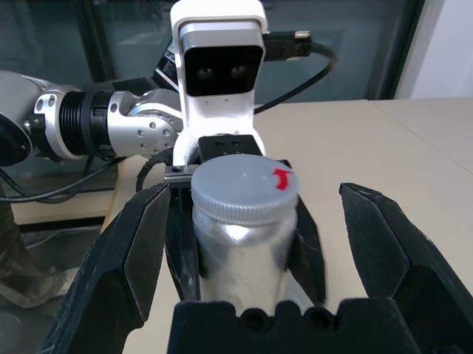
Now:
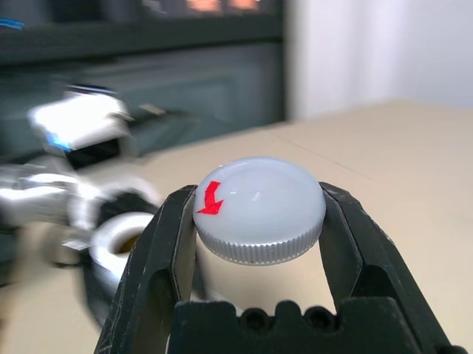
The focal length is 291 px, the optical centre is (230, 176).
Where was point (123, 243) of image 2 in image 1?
hidden
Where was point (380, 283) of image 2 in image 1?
on the gripper
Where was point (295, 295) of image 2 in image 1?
hidden
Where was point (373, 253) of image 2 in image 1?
on the gripper
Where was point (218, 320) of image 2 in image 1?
on the gripper
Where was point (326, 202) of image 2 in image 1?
on the gripper
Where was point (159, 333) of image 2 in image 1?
on the gripper
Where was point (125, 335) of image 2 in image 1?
on the gripper
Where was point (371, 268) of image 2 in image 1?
on the gripper
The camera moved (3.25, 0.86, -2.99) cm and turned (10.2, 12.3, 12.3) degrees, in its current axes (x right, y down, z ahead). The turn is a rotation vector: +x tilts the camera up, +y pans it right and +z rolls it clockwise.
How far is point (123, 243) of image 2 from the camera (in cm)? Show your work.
In image 1: hidden, so can't triangulate
Depth ~ 18.2 cm
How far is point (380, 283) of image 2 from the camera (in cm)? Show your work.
In image 1: it moves with the camera, so can't triangulate
Depth ~ 7.5 cm
